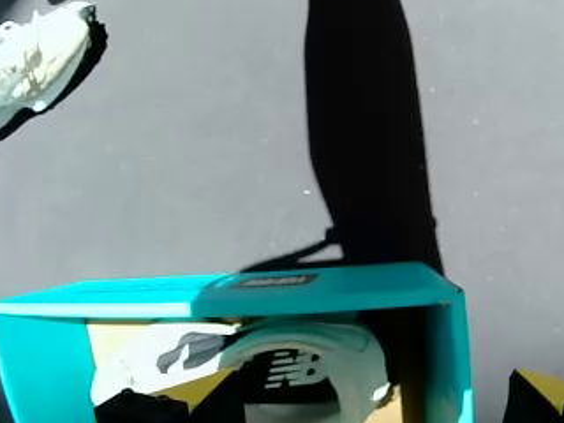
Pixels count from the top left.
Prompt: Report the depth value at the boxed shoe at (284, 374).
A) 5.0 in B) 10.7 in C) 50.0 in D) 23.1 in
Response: B

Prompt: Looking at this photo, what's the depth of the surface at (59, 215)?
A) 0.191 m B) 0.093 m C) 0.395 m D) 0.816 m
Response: C

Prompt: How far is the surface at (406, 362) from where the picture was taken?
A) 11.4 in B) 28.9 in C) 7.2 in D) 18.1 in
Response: A

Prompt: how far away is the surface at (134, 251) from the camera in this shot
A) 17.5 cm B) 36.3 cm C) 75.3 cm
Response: B

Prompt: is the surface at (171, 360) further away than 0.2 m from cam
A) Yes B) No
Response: A

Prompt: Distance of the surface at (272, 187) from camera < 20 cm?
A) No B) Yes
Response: A

